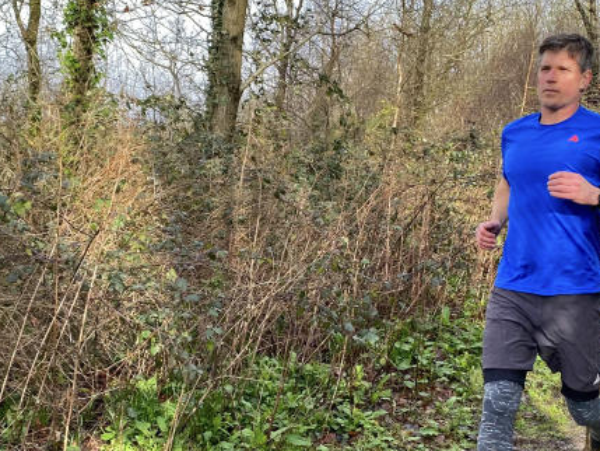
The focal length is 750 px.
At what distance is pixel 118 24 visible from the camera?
33.9 feet

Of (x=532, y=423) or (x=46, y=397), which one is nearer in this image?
(x=46, y=397)

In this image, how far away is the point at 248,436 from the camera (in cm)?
443

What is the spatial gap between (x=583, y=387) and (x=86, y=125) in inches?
262

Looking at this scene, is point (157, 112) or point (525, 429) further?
point (157, 112)

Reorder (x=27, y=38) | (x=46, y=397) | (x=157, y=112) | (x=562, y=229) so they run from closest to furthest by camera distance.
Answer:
(x=562, y=229) → (x=46, y=397) → (x=157, y=112) → (x=27, y=38)

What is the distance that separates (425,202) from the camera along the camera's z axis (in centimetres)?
679

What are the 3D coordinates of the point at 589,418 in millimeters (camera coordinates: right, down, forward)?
(1427, 951, 3664)

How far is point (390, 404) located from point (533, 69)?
1649 cm

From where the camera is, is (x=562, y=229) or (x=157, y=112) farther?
(x=157, y=112)

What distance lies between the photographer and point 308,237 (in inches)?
218

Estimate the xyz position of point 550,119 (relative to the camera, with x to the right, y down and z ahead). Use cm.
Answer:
(117, -49, 357)

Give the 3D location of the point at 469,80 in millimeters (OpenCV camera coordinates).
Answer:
(5418, -4605, 24606)

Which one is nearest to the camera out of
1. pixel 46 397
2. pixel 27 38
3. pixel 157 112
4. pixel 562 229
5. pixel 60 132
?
pixel 562 229

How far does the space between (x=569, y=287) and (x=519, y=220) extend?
1.28ft

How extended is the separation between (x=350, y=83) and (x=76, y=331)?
17.3 metres

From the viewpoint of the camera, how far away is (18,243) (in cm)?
405

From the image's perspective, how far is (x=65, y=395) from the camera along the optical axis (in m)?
4.04

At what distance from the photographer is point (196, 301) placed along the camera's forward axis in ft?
14.9

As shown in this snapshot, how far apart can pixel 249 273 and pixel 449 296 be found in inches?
115

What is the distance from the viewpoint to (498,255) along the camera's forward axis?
7575 millimetres

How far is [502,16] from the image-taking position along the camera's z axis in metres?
24.6

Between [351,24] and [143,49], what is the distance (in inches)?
129
